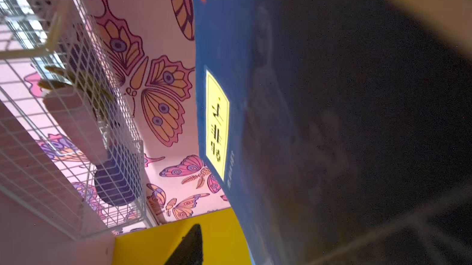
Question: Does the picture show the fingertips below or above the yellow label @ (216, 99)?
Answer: In the picture, the fingertips are below the yellow label @ (216, 99).

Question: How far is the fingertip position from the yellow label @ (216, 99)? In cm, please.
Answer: Close to 7.4 centimetres.

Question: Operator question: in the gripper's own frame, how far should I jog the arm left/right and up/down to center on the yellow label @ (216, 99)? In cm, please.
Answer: It's 2.2 centimetres left and 4.1 centimetres up in the gripper's frame.

